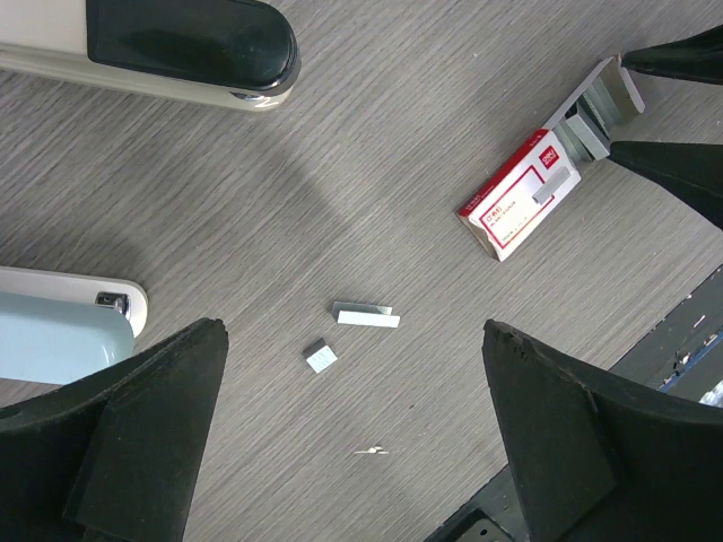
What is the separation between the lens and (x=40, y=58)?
6.09 inches

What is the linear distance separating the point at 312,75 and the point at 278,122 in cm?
2.7

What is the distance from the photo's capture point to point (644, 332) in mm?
335

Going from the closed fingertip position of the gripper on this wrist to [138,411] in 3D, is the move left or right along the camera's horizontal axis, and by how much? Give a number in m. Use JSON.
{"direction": "left", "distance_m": 0.043}

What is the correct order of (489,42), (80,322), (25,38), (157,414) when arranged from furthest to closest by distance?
(489,42)
(80,322)
(25,38)
(157,414)

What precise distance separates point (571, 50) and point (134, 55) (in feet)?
0.723

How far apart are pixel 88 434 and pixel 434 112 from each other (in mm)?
208

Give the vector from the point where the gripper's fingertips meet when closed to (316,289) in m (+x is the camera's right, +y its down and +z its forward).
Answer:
(-0.021, -0.009, 0.091)

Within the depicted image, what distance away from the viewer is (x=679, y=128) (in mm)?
283

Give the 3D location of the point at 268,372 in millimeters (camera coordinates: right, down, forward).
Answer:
(-52, 55, 247)

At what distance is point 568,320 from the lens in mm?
306

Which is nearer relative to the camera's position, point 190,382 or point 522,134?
point 190,382

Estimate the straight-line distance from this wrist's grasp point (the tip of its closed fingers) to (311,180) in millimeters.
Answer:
99

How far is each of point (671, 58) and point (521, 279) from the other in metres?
0.138

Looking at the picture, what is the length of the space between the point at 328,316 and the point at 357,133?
0.099 m

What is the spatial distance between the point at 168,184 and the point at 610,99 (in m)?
0.244

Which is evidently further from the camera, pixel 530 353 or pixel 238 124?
pixel 238 124

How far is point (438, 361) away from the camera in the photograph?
28.2cm

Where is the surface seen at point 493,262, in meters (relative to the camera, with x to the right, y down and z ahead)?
(0.080, -0.007, 0.271)

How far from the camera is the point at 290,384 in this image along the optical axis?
0.254m

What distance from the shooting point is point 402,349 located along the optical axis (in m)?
0.270

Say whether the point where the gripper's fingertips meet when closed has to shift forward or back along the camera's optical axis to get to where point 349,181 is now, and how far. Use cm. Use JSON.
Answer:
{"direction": "forward", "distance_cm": 7.8}

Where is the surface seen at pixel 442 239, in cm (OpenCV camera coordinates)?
(4.6, -1.9, 25.5)

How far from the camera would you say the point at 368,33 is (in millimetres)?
207

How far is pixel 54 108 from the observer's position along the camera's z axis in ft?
0.588

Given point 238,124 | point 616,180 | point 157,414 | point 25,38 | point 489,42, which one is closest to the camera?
point 157,414

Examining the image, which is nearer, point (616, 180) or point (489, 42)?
point (489, 42)
